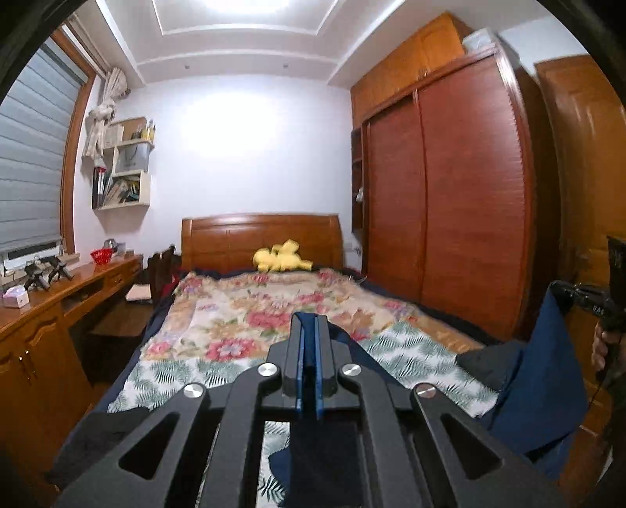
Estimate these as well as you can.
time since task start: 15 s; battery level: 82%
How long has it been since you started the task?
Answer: 15 s
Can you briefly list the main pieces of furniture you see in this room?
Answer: Bed, wardrobe, desk, wall shelf
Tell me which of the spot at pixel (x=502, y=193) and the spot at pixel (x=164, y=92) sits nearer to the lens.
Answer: the spot at pixel (x=502, y=193)
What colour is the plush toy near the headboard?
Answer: Yellow
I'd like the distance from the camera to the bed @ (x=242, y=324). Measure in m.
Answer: 1.15 metres
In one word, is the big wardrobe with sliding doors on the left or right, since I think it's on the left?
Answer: Right
